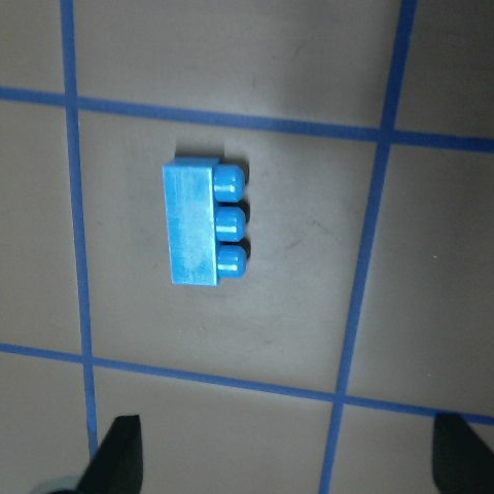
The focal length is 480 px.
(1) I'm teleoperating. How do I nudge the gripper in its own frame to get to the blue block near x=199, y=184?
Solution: Left: 53 mm, up: 82 mm and forward: 194 mm.
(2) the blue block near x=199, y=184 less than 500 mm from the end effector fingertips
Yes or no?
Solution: Yes.
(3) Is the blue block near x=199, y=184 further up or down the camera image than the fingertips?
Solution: Up.
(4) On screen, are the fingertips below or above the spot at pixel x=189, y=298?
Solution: Below.
